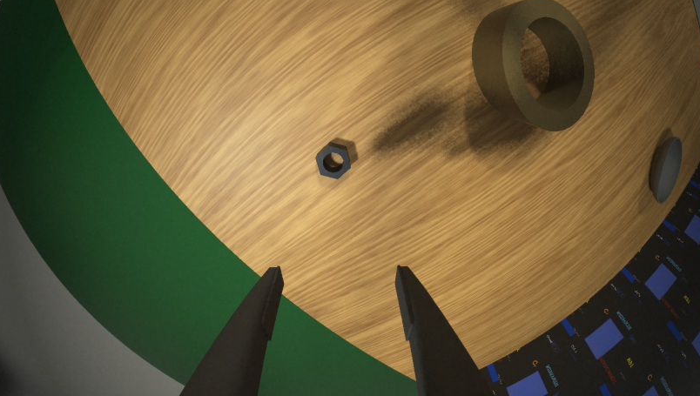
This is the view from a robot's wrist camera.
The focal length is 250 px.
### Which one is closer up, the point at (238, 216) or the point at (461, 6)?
The point at (461, 6).

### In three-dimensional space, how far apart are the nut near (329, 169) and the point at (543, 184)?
23.3 cm.

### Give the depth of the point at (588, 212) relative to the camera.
24.3 cm.

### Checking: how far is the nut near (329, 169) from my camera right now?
21.0 cm.

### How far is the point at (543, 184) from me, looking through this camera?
22.5 cm.

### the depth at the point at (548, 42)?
15.0 cm.

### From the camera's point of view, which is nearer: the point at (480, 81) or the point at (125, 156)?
The point at (480, 81).

